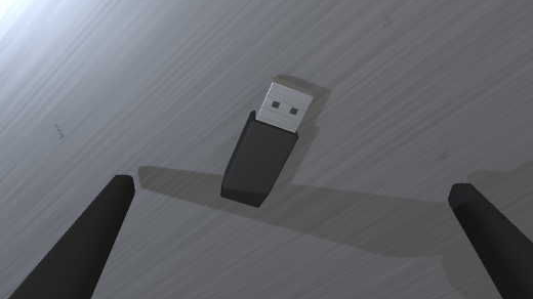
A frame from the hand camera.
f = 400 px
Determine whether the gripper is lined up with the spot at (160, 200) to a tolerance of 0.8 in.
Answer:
nope
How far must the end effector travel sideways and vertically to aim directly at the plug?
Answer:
left 0.3 in, up 0.7 in
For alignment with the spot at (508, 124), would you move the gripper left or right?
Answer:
right
